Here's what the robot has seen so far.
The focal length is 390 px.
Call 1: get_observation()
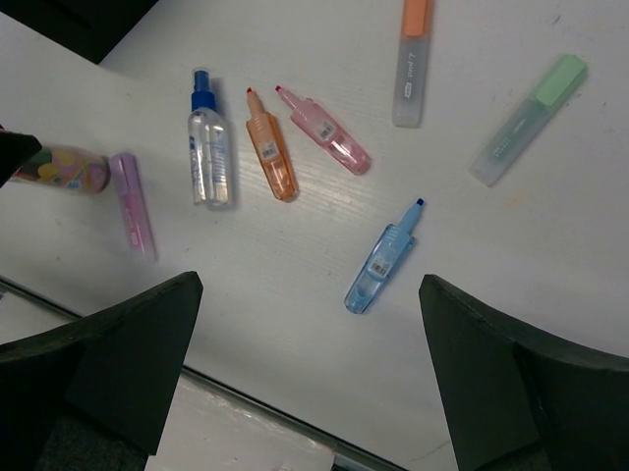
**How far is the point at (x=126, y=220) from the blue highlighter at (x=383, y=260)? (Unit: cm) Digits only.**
26.0

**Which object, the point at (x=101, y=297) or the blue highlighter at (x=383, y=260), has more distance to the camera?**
point at (x=101, y=297)

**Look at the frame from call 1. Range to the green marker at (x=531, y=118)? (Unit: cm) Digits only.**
30.5

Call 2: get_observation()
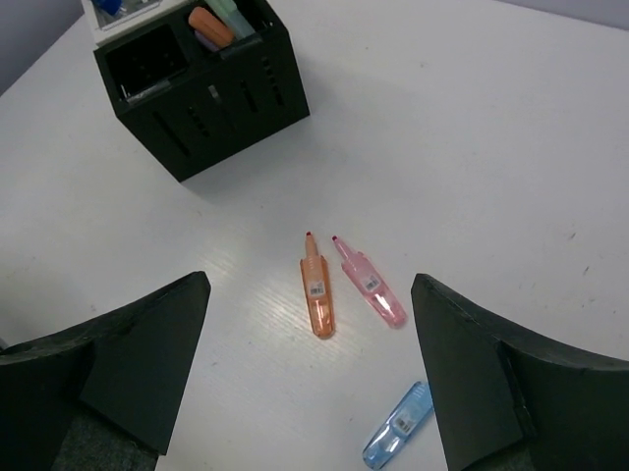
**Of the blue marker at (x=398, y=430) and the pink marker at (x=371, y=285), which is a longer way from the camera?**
pink marker

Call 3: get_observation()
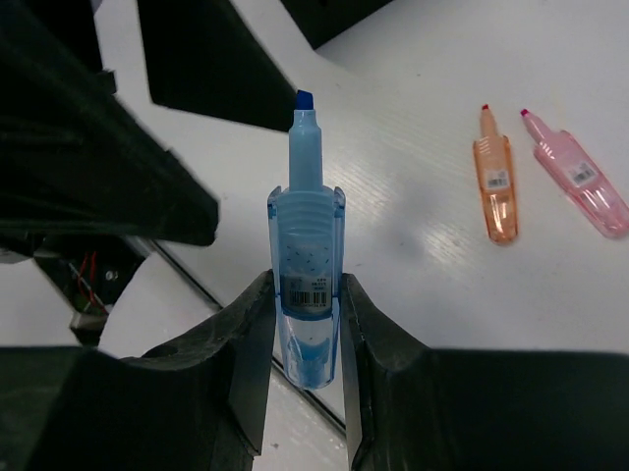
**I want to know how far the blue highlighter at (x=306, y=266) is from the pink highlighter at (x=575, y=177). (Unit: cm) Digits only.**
23.5

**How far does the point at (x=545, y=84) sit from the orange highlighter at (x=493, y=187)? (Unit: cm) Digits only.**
9.6

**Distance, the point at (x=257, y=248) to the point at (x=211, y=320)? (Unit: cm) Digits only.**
28.2

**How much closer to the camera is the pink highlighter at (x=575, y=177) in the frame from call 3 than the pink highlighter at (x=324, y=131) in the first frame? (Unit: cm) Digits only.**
7.1

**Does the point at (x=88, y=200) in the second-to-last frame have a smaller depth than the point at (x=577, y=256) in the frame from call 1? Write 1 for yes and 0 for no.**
0

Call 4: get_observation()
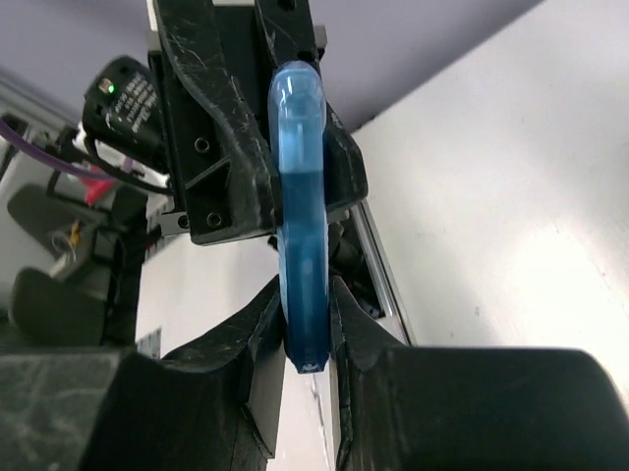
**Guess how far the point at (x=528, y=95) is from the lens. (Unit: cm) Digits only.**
52.1

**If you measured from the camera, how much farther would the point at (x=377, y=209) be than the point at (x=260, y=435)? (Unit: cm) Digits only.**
50.2

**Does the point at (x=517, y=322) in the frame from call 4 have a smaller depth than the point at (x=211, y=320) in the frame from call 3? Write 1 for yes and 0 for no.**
0

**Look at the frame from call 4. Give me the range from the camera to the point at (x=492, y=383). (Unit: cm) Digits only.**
3.2

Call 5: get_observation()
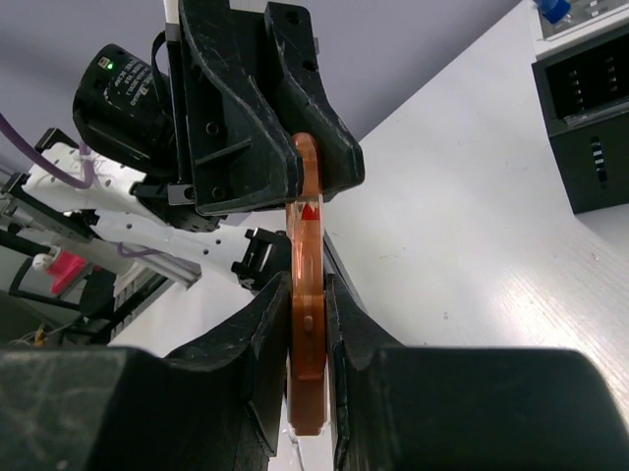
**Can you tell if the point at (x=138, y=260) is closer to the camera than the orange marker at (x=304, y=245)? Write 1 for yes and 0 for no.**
0

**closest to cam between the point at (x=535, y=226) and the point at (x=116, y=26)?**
point at (x=535, y=226)

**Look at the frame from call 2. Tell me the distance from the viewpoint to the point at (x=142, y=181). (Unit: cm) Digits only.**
49.3

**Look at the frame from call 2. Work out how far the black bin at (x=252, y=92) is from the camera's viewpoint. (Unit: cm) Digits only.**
41.8

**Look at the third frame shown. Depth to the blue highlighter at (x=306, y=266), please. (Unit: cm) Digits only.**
13.3

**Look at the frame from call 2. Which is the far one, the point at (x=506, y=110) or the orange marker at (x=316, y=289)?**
point at (x=506, y=110)

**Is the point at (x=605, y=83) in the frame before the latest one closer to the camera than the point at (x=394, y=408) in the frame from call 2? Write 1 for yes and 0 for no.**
0

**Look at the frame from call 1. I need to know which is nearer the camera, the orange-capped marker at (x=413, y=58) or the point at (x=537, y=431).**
point at (x=537, y=431)

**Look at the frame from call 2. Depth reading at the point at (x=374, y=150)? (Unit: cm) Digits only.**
45.9

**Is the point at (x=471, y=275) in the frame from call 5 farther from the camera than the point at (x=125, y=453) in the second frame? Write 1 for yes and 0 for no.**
1

